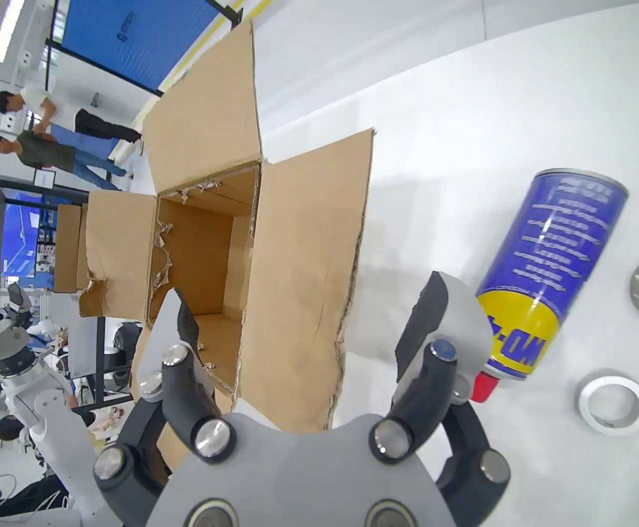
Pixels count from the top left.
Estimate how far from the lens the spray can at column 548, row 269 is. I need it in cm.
The depth is 16.7 cm.

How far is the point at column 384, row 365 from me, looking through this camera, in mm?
About 310 mm.

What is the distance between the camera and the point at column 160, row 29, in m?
Somewhere near 1.838 m.

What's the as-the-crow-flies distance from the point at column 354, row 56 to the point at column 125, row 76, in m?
Just about 2.544 m.

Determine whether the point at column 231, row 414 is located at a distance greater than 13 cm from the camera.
No

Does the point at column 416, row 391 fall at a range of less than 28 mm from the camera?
No

